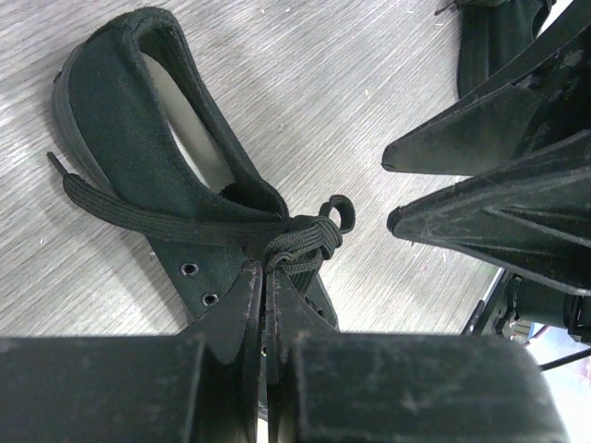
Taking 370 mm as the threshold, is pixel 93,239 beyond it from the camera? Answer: Nope.
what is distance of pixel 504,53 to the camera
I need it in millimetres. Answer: Close to 380 mm.
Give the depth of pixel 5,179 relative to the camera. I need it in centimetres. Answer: 16.3 cm, roughly.
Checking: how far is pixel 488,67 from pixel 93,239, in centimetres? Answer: Looks like 38.0 cm.
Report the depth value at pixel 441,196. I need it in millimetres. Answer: Estimated at 158 mm.
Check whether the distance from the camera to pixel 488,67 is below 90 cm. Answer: Yep.
